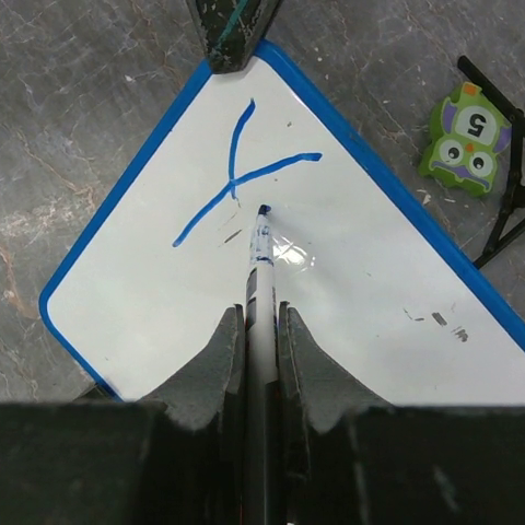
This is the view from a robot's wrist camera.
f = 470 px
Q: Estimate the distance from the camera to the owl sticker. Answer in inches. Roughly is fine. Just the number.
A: 13
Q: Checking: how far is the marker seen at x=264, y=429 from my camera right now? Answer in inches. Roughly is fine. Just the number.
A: 4
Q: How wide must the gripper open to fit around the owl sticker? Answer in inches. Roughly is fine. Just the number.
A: 2
